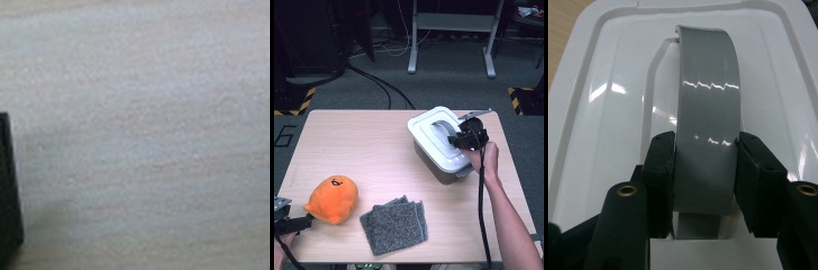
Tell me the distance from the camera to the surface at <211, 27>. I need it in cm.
The surface at <211, 27> sits about 11.7 cm away.
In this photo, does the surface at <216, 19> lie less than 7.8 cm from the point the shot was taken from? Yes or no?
No
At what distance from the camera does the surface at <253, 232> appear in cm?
About 9.9 cm.
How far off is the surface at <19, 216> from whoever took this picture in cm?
Around 10.5 cm.
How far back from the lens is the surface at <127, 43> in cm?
The surface at <127, 43> sits about 12.0 cm away.
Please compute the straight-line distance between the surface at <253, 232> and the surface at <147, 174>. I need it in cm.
I'd say 2.2 cm.
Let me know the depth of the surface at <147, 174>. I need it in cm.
About 10.7 cm from the camera.
